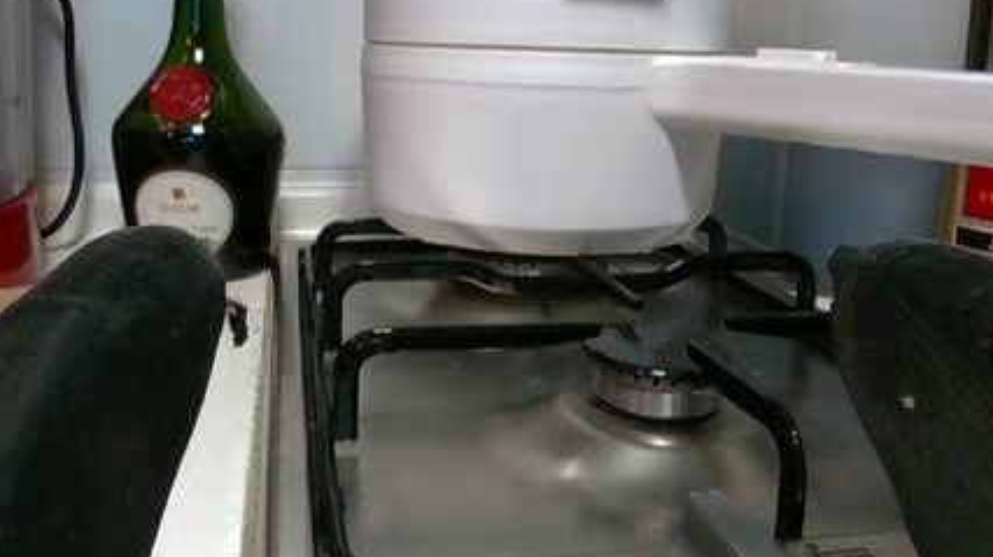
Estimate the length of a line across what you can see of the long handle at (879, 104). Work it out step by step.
Physical span ≈ 3.1 cm
Edges: (876, 150), (883, 69)
Apparent span = √((883 − 876)² + (150 − 69)²) = 81 px
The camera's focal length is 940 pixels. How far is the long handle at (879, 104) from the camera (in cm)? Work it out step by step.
Depth = focal length × physical span / apparent span = 940 × 3.1 / 81 = 36.0 cm
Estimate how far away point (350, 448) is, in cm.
30.5
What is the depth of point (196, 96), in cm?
52.8
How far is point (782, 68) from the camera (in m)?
0.384
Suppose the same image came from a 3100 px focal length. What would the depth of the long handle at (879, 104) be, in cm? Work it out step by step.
Depth = focal length × physical span / apparent span = 3100 × 3.1 / 81 = 118.6 cm
